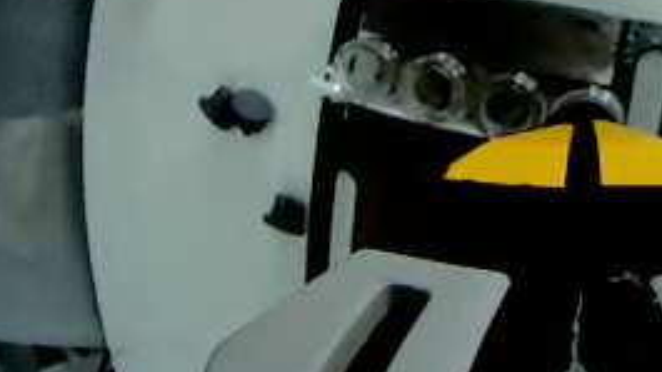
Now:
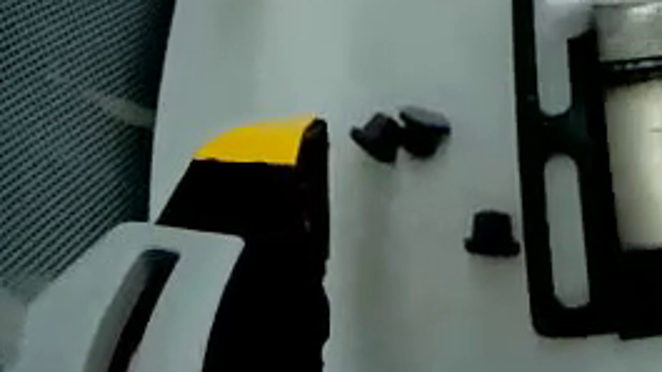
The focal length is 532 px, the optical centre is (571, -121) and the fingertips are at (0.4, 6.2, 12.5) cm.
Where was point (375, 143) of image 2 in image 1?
[218, 112]
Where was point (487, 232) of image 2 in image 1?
[283, 212]
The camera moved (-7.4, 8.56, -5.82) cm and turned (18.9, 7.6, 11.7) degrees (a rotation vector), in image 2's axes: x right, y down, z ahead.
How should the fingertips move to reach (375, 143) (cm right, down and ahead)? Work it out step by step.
In image 1: (218, 112)
Lens distortion: too large to triangulate
Depth ≈ 16.2 cm
Right of the camera ≈ -6.9 cm
Down from the camera ≈ 9.3 cm
Offset = (right, down, depth) - fingertips = (-6.9, 9.3, 16.2) - (0.4, 6.2, 12.5) = (-7.3, 3.1, 3.7) cm
Is that point where the fingertips would close? no
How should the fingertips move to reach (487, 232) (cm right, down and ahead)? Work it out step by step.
In image 1: (283, 212)
Lens distortion: too large to triangulate
Depth ≈ 14.9 cm
Right of the camera ≈ -2.8 cm
Down from the camera ≈ 11.9 cm
Offset = (right, down, depth) - fingertips = (-2.8, 11.9, 14.9) - (0.4, 6.2, 12.5) = (-3.2, 5.7, 2.4) cm
Is that point where the fingertips would close? no
